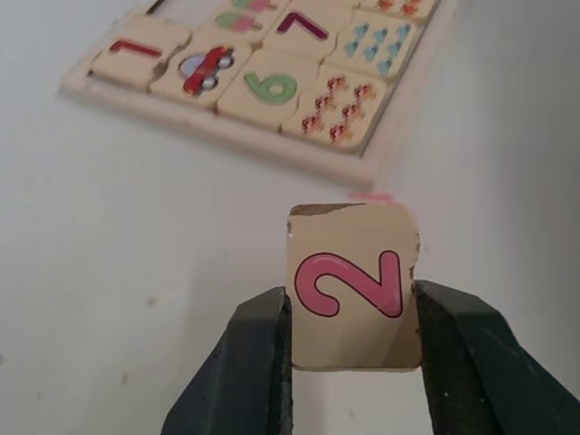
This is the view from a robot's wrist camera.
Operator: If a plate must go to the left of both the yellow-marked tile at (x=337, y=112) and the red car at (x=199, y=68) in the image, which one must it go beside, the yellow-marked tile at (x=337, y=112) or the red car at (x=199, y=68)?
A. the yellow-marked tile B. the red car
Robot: B.
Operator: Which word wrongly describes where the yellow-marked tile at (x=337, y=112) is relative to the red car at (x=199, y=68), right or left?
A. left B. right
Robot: A.
